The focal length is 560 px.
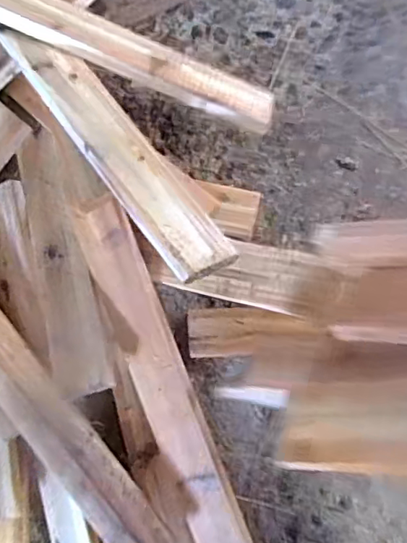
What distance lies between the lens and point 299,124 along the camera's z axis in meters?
0.804

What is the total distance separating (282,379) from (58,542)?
37.6cm

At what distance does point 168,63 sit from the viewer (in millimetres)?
645

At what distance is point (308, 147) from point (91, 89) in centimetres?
33.3

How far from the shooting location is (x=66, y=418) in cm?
61.1

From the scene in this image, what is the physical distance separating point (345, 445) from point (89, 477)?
0.328 m

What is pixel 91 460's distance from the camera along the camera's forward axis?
603 millimetres

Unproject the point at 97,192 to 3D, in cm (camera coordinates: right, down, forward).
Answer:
(-11.0, -8.2, 58.5)

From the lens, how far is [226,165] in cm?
78.7

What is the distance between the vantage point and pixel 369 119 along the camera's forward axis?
80.8 cm

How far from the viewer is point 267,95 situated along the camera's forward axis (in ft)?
2.253

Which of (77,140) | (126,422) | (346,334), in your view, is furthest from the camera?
(126,422)

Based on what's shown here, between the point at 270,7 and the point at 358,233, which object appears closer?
the point at 358,233

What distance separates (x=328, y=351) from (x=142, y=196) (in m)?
0.228

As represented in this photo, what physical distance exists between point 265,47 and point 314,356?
0.539m

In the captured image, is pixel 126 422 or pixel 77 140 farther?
pixel 126 422

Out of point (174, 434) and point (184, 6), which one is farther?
point (184, 6)

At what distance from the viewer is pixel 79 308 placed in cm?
61.4

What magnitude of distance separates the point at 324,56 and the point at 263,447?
0.560m

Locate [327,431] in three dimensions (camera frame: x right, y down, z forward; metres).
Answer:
(0.090, 0.117, 0.406)

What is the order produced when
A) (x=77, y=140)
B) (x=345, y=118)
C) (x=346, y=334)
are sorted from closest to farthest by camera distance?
(x=346, y=334) < (x=77, y=140) < (x=345, y=118)

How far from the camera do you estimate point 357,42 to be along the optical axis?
83.7 centimetres

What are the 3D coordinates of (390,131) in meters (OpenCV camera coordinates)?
(0.265, -0.198, 0.807)
